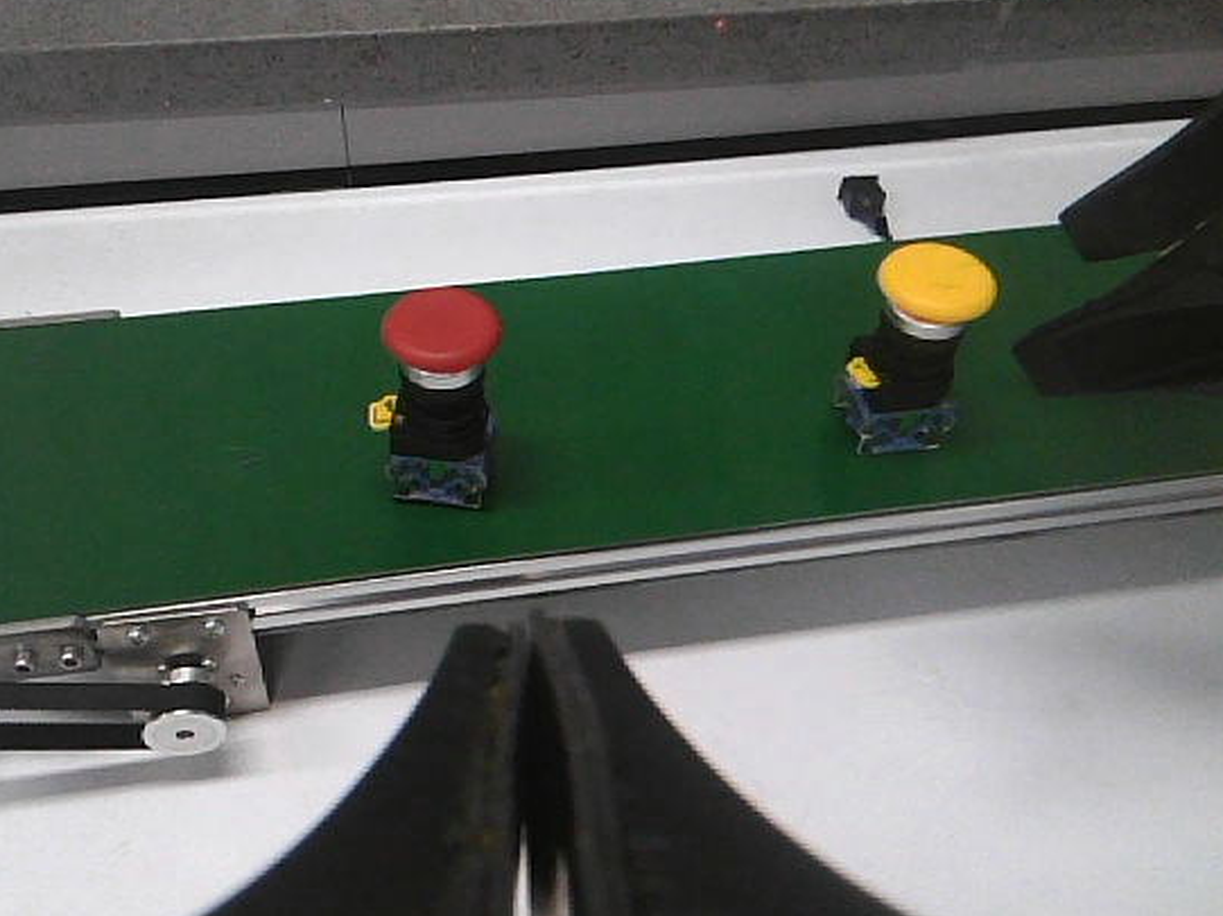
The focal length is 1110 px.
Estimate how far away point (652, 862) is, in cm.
7.2
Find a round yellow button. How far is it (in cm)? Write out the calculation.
Position in the image: (939, 286)
Endpoints: (880, 283), (995, 283)
Apparent size = 995 − 880 = 115 px
Actual size ≈ 3.6 cm
Depth = focal length × actual size ÷ apparent size = 1110 × 3.6 ÷ 115 = 34.7 cm
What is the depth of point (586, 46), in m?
0.593
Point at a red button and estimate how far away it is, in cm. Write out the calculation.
Position in the image: (441, 331)
Endpoints: (383, 330), (500, 330)
Apparent size = 500 − 383 = 117 px
Actual size ≈ 3.7 cm
Depth = focal length × actual size ÷ apparent size = 1110 × 3.7 ÷ 117 = 35.1 cm
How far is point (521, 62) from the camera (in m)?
0.595
